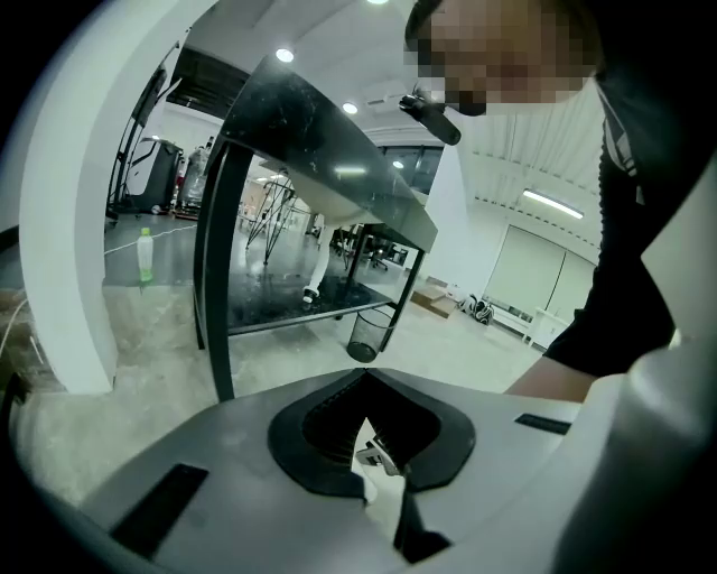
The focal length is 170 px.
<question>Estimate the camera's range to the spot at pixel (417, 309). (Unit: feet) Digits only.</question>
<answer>8.1</answer>
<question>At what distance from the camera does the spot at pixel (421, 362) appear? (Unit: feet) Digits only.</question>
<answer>3.8</answer>
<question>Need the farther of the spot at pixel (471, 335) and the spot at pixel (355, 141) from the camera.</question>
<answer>spot at pixel (471, 335)</answer>
